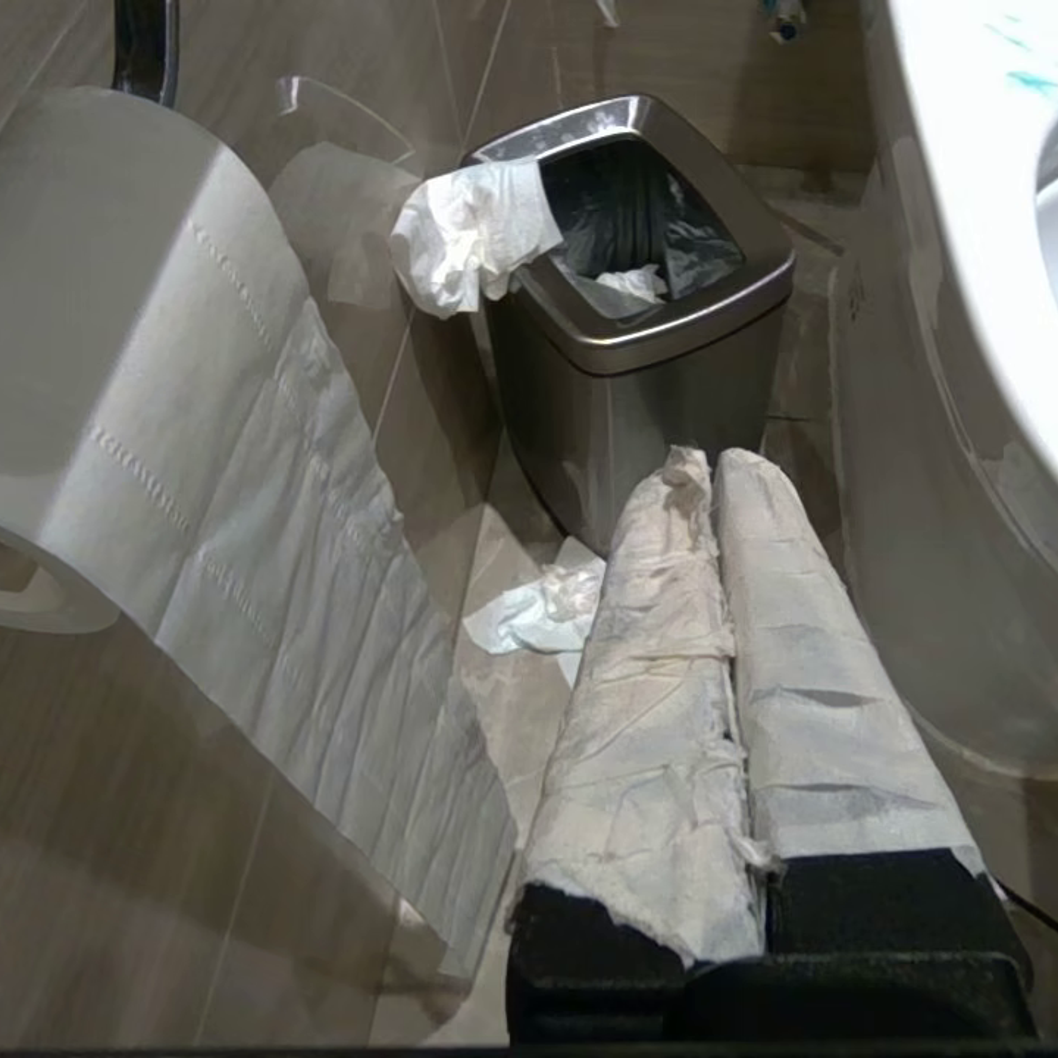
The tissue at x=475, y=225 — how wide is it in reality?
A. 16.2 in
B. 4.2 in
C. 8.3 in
B.

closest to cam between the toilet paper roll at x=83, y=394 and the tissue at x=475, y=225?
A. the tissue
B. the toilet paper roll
B.

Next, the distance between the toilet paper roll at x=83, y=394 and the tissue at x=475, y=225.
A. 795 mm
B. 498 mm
B.

